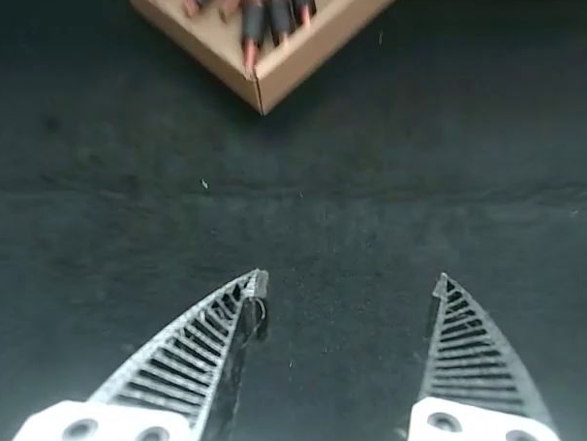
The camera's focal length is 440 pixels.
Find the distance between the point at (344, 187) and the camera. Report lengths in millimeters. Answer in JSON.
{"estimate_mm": 297}
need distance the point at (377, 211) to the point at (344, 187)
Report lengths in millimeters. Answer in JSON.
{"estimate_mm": 27}
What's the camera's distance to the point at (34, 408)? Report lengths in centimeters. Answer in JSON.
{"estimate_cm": 25.7}
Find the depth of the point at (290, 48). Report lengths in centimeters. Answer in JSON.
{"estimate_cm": 28.7}
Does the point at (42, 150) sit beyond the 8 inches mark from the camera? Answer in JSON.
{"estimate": true}
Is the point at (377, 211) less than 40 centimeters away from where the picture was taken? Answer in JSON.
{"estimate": true}
